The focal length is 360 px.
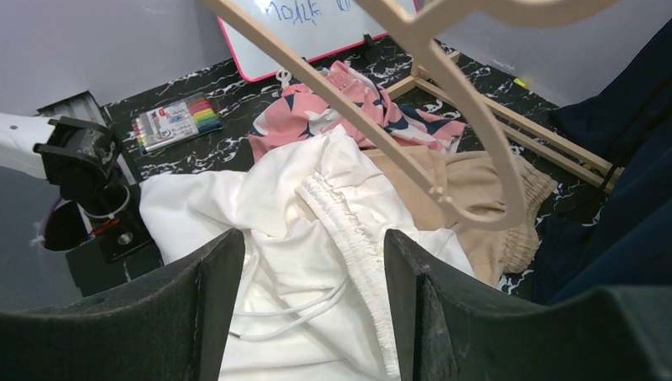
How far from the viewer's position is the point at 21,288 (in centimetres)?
46.6

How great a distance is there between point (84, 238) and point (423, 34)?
543 mm

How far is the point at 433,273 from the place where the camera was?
9.2 cm

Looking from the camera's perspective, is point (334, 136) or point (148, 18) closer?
point (334, 136)

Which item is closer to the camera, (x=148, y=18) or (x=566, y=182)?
(x=566, y=182)

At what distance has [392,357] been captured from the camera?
1.188 ft

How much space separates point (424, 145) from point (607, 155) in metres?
0.267

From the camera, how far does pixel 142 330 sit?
66 mm

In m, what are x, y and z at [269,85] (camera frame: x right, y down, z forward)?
(-0.137, -0.213, 0.740)

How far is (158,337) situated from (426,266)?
0.067 metres

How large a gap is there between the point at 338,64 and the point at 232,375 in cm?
51.0

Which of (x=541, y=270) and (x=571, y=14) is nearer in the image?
(x=571, y=14)

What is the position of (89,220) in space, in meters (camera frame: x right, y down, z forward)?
(-0.361, 0.044, 0.522)

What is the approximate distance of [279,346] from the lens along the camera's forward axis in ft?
1.283

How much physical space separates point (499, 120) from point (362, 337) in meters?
0.461

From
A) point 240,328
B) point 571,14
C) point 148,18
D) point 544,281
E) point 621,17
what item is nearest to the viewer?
point 571,14

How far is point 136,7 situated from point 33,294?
0.530m

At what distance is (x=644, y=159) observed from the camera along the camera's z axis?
1.405 feet

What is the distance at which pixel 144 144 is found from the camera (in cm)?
62.1

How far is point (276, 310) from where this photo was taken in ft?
1.342

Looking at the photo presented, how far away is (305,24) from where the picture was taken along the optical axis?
2.411ft

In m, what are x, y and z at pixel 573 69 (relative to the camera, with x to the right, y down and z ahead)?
(0.440, -0.225, 0.674)

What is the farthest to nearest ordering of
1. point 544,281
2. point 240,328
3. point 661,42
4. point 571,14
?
point 661,42
point 544,281
point 240,328
point 571,14
